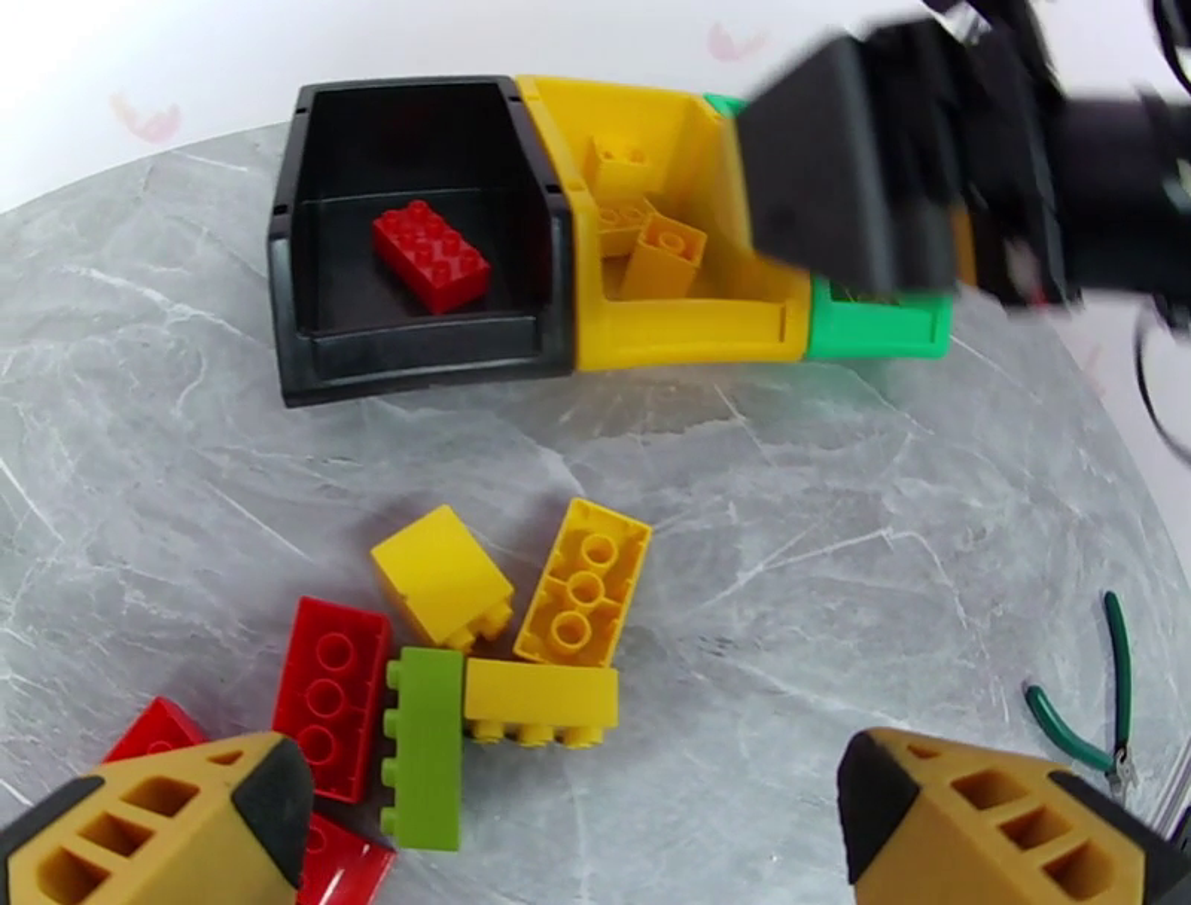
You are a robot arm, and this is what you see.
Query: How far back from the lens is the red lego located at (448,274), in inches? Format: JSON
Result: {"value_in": 11.0}
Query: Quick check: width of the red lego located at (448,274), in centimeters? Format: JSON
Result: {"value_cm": 3.4}
